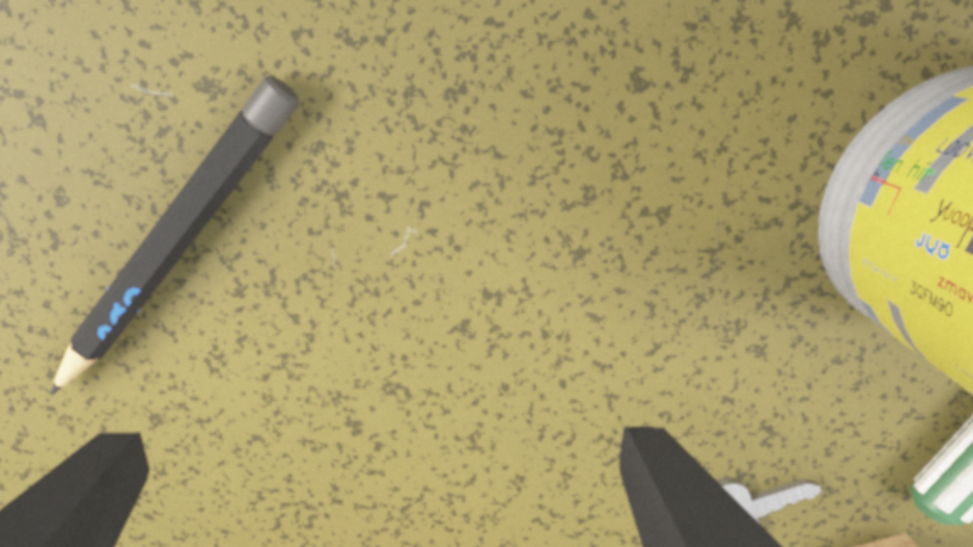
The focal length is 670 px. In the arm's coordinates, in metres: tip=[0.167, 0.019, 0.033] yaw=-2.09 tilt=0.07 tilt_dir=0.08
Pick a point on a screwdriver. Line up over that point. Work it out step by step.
Screwdriver: pixel (972, 468)
Where the gripper would land: (415, 286)
Gap right in the picture ≈ 0.152 m
Gap up in the picture ≈ -0.046 m
Picture right, in the arm's axes = (cos(yaw), sin(yaw)) = (cos(-2.09), sin(-2.09)) = (-0.496, -0.868)
Picture up, in the arm's axes = (-sin(yaw), cos(yaw)) = (0.868, -0.496)
Move = gap right × picture right + gap up × picture up = 0.152 × (-0.496, -0.868) + (-0.046) × (0.868, -0.496) = (-0.115, -0.109) m
New position = tip + move = (0.167, 0.019) + (-0.115, -0.109) = (0.052, -0.090) m
Length of the move = √((-0.115)² + (-0.109)²) = 0.158 m
Lined up before moving (within 0.02 m)? 0.158 ≥ 0.02, so no
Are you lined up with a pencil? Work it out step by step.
Pencil: pixel (180, 225)
Where the gripper would land: (415, 286)
Gap right in the picture ≈ -0.058 m
Gap up in the picture ≈ 0.020 m
Picture right, in the arm's axes = (cos(yaw), sin(yaw)) = (cos(-2.09), sin(-2.09)) = (-0.496, -0.868)
Picture up, in the arm's axes = (-sin(yaw), cos(yaw)) = (0.868, -0.496)
Move = gap right × picture right + gap up × picture up = -0.058 × (-0.496, -0.868) + 0.020 × (0.868, -0.496) = (0.046, 0.040) m
New position = tip + move = (0.167, 0.019) + (0.046, 0.040) = (0.213, 0.059) m
Length of the move = √(0.046² + 0.040²) = 0.061 m
Lined up (within 0.02 m)? 0.061 ≥ 0.02, so no
